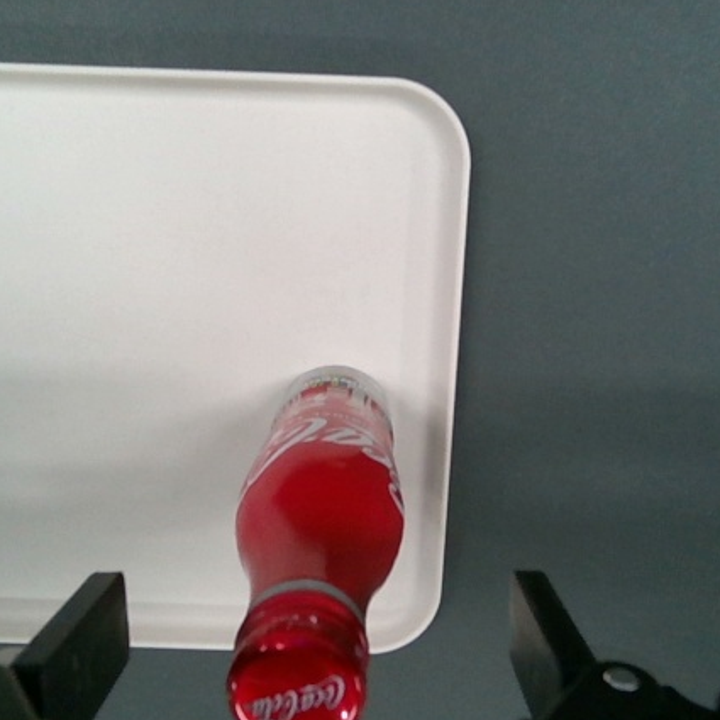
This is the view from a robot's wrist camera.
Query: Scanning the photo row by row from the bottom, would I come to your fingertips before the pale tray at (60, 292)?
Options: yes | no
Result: yes
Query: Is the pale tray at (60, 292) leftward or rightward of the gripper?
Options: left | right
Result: left
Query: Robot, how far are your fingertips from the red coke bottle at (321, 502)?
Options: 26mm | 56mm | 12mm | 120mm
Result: 26mm
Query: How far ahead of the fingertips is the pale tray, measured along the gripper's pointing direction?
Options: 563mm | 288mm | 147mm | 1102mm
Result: 147mm
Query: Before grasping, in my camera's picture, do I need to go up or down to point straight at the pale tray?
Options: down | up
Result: up
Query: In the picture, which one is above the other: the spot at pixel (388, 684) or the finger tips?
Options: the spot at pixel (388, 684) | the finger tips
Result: the finger tips
